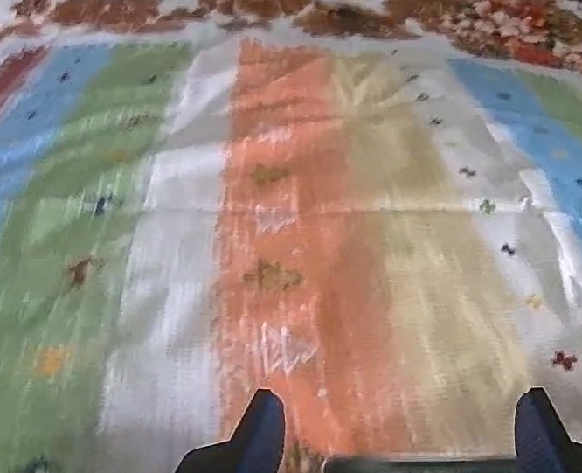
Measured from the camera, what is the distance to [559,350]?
1.108ft

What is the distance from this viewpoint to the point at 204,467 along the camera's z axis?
91 millimetres

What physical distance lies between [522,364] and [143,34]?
27.85 inches

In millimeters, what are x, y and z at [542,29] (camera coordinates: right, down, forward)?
(485, -429, 940)

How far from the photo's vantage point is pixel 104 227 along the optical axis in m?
0.412

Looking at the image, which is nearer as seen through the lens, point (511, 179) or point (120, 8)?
point (511, 179)

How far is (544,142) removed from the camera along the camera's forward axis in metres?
0.584

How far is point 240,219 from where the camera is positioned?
17.08 inches

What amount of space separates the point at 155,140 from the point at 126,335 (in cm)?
25.2

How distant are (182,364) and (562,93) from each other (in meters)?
0.717

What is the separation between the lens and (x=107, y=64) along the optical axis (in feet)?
2.217

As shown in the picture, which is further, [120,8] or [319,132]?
[120,8]

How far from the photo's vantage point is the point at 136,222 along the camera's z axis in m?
0.420

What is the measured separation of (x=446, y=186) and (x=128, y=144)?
313mm

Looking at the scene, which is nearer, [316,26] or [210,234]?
[210,234]

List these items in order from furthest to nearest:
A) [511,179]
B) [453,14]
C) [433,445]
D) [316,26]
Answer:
[453,14], [316,26], [511,179], [433,445]

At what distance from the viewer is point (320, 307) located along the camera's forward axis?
36.3cm

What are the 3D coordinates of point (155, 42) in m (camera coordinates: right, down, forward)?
(-0.208, -0.284, 0.746)

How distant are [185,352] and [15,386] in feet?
0.366

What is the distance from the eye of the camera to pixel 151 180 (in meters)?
0.467

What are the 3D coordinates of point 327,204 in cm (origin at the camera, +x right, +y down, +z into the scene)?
(3.1, -2.7, 45.7)

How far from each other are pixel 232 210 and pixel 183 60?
1.109ft

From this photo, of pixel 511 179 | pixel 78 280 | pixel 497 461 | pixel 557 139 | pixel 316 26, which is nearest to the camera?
pixel 497 461
